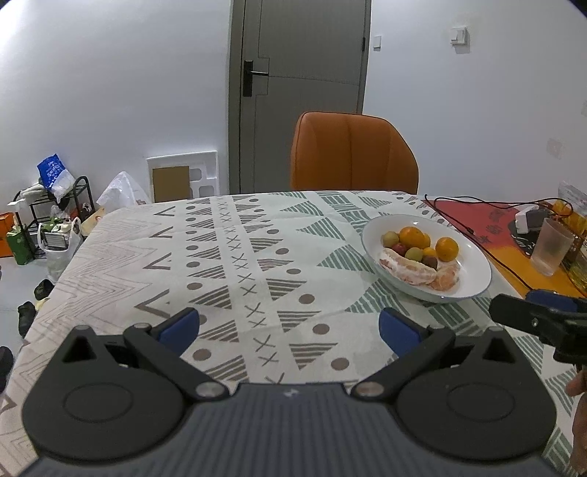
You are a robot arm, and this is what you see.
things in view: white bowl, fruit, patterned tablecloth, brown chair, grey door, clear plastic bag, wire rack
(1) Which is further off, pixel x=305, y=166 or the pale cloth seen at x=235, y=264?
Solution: Pixel x=305, y=166, by depth.
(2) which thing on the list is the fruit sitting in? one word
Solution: bowl
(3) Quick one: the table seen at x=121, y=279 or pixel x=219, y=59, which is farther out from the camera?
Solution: Pixel x=219, y=59 lies farther out.
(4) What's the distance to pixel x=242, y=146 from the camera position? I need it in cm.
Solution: The camera is 161.8 centimetres from pixel x=242, y=146.
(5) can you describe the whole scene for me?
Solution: a long table with a white and grey patterned cloth fills most of the view, with a white bowl of fruit toward the right side. a brown chair is tucked in at the far end, in front of a grey door and pale walls. black gripper parts show along the bottom and right edges, and there's some clutter off to the left.
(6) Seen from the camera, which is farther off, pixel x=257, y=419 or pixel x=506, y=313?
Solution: Pixel x=506, y=313, I'd say.
